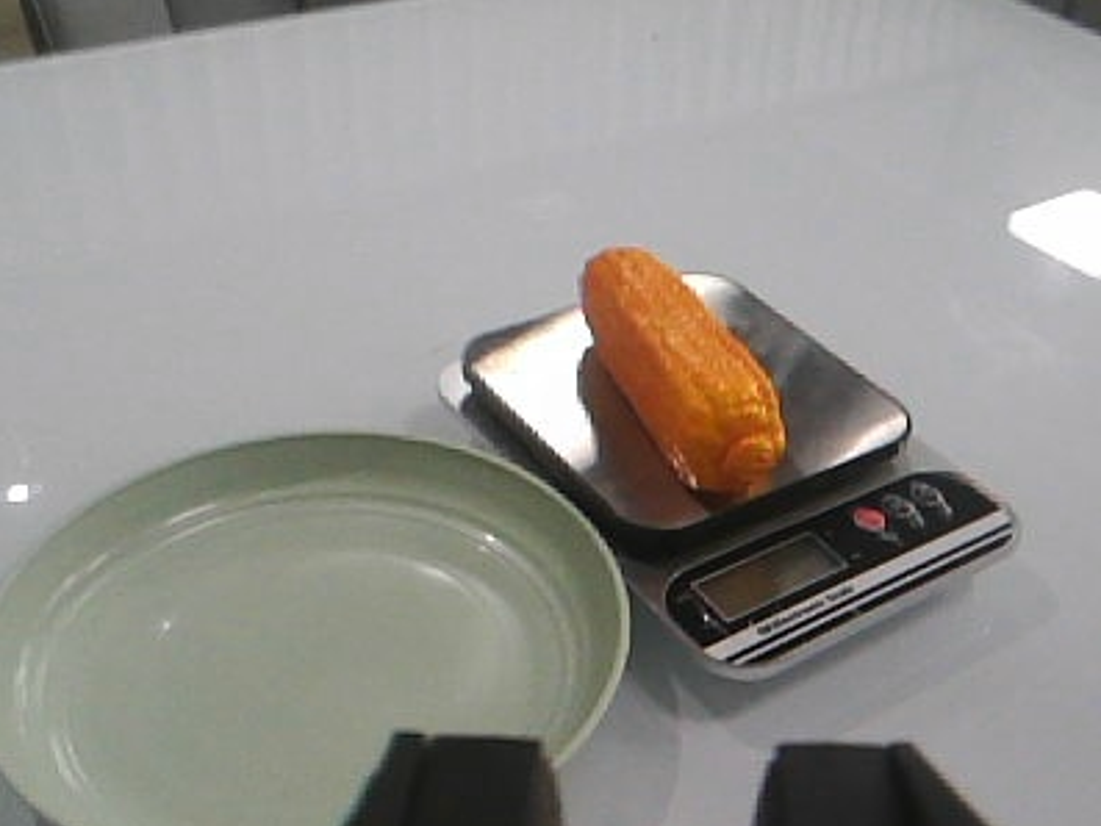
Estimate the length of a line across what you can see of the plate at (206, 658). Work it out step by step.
True span ≈ 19.4 cm
Edges: (2, 766), (585, 522)
Span in pixels = √((585 − 2)² + (766 − 522)²) = 632 px
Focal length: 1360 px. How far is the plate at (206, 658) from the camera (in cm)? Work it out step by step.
Distance from the camera = focal length × true span / span in pixels = 1360 × 19.4 / 632 = 41.7 cm
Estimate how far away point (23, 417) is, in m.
0.56
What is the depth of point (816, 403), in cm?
53.1
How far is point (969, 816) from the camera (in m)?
0.10
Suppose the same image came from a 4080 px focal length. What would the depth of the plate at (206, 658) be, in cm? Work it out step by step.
Distance from the camera = focal length × true span / span in pixels = 4080 × 19.4 / 632 = 125.2 cm
